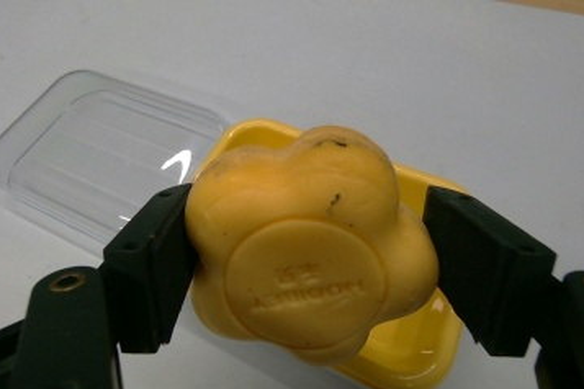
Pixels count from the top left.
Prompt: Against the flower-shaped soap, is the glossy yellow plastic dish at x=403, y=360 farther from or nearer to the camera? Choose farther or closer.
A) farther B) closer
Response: A

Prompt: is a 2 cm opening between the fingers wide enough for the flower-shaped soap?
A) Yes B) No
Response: B

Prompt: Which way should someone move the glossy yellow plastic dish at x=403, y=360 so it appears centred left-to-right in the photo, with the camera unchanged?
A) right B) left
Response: B

